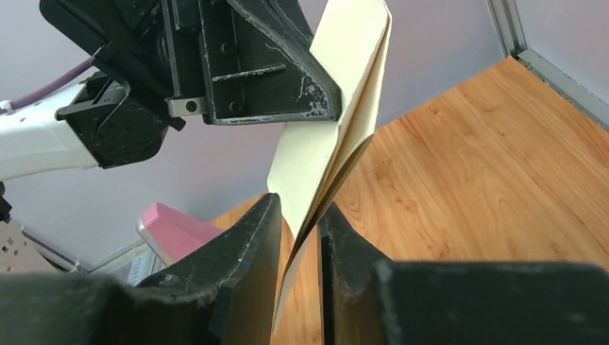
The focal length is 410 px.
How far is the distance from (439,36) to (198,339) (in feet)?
2.37

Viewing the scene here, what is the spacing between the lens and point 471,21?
0.67 metres

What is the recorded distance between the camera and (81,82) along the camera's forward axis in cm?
33.1

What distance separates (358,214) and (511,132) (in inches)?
9.76

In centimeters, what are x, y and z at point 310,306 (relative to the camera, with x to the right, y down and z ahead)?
(0.8, 18.1, 55.7)

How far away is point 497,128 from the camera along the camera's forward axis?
1.894 feet

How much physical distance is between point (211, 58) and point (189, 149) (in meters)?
0.61

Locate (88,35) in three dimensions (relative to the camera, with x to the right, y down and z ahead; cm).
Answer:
(-14.6, -9.3, 27.2)

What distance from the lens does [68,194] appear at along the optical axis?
82.8 centimetres

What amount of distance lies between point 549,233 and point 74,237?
0.91 m

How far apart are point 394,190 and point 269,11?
461 mm

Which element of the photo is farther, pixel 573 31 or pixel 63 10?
pixel 573 31

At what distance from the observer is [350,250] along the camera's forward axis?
0.09 metres

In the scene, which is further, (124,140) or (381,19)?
(124,140)

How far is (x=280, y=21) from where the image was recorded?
18.5 cm

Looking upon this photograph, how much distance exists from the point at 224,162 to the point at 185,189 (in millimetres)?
109

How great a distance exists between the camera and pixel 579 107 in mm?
533

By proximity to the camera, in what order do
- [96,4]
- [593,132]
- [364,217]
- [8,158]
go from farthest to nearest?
[364,217] > [593,132] > [8,158] > [96,4]

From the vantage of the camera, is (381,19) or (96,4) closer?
(381,19)

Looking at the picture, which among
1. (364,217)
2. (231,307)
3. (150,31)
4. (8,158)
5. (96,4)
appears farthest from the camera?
(364,217)

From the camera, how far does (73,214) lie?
86.0 centimetres

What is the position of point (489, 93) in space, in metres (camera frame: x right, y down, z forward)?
(0.296, -0.127, 0.632)

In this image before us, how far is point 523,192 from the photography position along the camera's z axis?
1.611 ft
